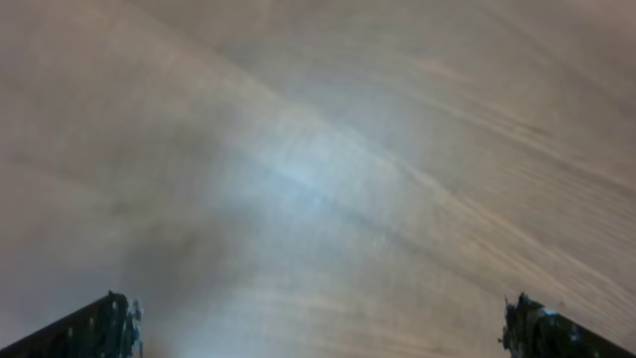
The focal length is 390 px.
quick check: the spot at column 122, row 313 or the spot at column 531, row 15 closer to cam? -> the spot at column 122, row 313
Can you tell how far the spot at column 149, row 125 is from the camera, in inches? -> 14.3 in
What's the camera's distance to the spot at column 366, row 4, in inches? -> 16.4 in
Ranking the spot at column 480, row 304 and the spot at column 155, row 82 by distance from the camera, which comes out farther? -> the spot at column 480, row 304
